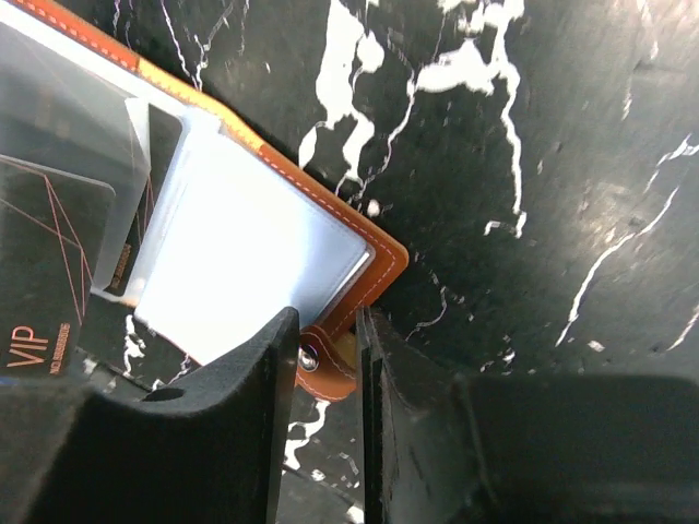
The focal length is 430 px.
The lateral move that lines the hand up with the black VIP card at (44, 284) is 9 cm to the left.
